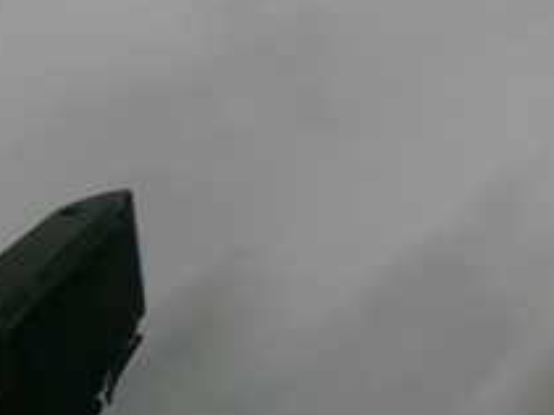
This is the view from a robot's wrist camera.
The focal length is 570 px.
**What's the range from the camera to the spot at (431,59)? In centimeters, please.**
Close to 15.0 centimeters.

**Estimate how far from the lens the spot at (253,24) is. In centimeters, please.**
It's 15.7 centimeters away.

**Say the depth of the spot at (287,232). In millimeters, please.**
128 millimeters from the camera.

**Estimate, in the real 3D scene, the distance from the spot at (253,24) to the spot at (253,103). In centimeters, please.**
About 2.7 centimeters apart.

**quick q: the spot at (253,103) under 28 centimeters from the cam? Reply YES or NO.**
YES.

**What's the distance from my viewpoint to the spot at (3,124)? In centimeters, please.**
It's 14.4 centimeters away.

